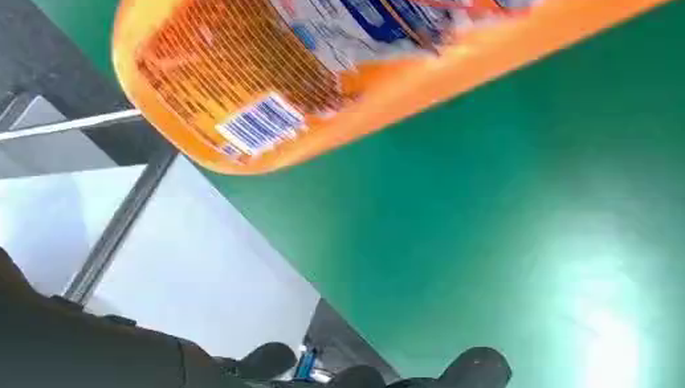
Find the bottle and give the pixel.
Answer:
[419,13]

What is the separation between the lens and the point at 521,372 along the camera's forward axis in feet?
1.371

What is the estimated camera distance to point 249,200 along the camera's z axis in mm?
340

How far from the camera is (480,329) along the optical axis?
0.380m

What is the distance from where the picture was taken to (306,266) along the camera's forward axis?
389 mm

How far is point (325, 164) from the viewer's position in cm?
28.6
